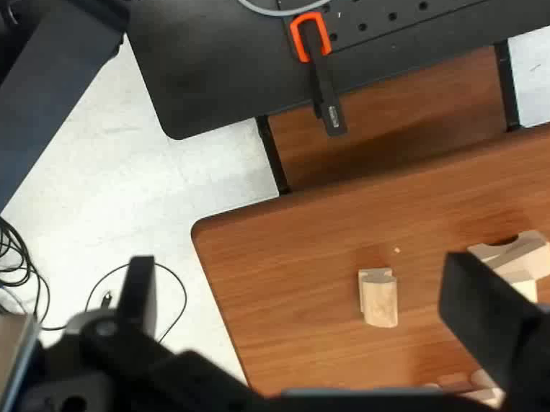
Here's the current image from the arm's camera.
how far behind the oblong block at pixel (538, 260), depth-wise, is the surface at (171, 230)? The surface at (171, 230) is farther by 0.96 metres.
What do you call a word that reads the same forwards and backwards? It is called a palindrome, like the word 'level'.
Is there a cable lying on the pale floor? Yes, a thin black one.
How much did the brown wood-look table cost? The photo can't tell me that.
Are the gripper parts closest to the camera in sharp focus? No, the dark parts nearest the camera look blurry.
